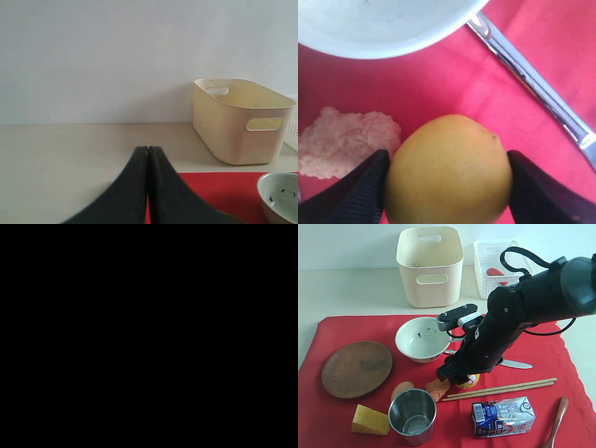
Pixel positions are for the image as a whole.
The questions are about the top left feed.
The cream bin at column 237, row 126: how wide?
24.4 centimetres
